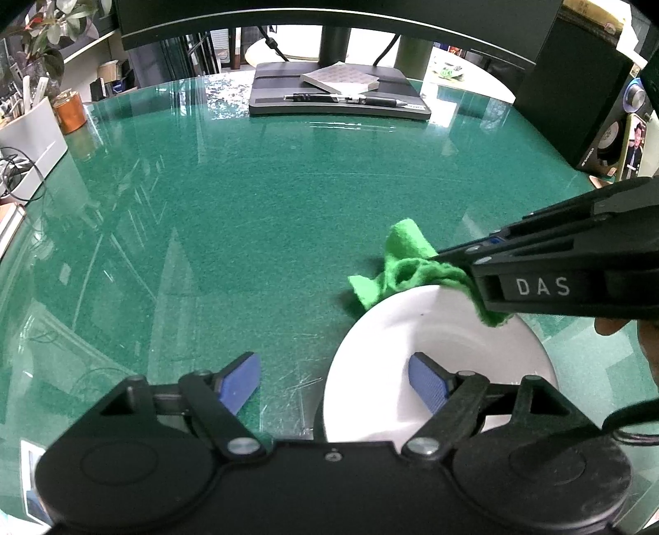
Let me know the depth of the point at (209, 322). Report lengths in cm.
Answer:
Approx. 17.0 centimeters
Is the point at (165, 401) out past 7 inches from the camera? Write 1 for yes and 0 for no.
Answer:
0
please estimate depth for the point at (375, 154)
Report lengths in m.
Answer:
Approx. 0.275 meters
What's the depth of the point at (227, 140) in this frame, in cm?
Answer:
Approx. 27.0 centimeters
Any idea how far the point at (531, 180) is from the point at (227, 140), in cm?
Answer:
Approx. 34.7 centimeters
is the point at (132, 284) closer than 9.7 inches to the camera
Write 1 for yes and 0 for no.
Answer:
1
